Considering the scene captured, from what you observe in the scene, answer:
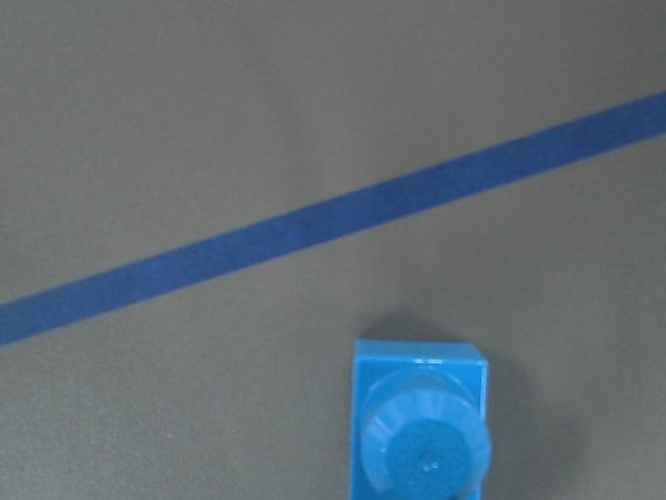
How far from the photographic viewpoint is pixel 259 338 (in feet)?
0.530

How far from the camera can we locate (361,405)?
0.142 meters

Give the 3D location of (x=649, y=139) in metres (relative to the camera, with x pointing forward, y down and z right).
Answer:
(0.152, -0.028, 0.079)

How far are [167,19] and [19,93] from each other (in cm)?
4.1

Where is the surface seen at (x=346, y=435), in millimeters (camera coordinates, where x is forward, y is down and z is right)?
(164, 50, 4)

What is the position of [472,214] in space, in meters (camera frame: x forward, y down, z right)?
(0.156, -0.009, 0.036)

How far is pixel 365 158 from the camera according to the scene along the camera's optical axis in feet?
0.510

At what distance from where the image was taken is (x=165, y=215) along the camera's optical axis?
15.9 cm

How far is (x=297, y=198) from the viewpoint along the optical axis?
0.516ft

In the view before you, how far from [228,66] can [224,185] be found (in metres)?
0.029

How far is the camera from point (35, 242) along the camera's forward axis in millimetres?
161

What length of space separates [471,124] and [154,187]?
0.081 m

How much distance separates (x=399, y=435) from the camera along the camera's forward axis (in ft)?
0.398

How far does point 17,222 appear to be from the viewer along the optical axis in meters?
0.161

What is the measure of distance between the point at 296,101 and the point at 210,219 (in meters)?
0.037

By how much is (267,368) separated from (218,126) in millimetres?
63

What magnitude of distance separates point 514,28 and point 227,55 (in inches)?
2.76

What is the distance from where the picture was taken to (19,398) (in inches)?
6.53
